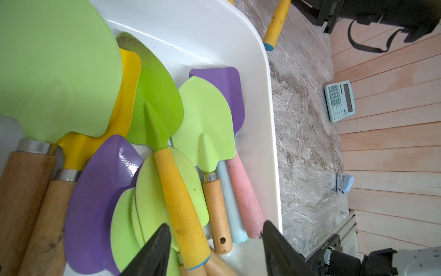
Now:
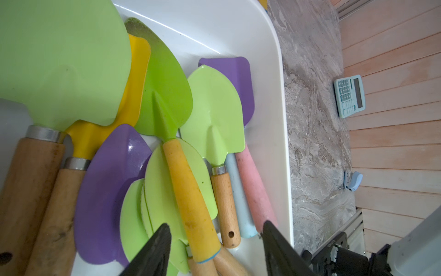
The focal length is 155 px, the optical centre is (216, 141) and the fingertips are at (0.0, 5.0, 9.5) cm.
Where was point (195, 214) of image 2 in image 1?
[185, 222]
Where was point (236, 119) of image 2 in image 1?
[226, 127]
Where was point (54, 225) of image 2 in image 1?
[43, 237]
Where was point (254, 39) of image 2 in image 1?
[242, 49]
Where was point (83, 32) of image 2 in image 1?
[74, 47]
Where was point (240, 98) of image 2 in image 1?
[230, 106]
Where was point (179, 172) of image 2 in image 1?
[170, 180]
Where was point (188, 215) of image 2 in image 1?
[179, 222]
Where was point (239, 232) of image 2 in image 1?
[231, 238]
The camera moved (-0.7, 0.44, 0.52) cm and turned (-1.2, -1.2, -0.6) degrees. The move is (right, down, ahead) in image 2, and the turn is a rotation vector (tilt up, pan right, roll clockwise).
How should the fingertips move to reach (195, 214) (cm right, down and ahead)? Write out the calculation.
Match in image 1: (185, 222)
Lens distortion: small
Corrected for the turn = (185, 222) rotated by (1.2, 1.2, 0.6) degrees = (188, 217)
Parallax in x = 188 - 195 = -7 px, too small to triangulate
Depth by eye ≈ 13.0 cm
Right of the camera ≈ -1.8 cm
Down from the camera ≈ 5.8 cm
Offset = (right, down, depth) - fingertips = (-1.8, 5.8, 13.0) - (0.0, 5.0, 9.5) = (-1.8, 0.8, 3.5) cm
Between the fingers? no
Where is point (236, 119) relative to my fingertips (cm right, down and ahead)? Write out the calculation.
Match in image 1: (226, 127)
Lens distortion: small
Corrected for the turn = (226, 127) rotated by (1.2, 1.2, 0.6) degrees = (229, 124)
Parallax in x = 229 - 236 = -7 px, too small to triangulate
Depth by eye ≈ 17.7 cm
Right of the camera ≈ 2.3 cm
Down from the camera ≈ -2.3 cm
Offset = (right, down, depth) - fingertips = (2.3, -2.3, 17.7) - (0.0, 5.0, 9.5) = (2.3, -7.3, 8.2) cm
Between the fingers? no
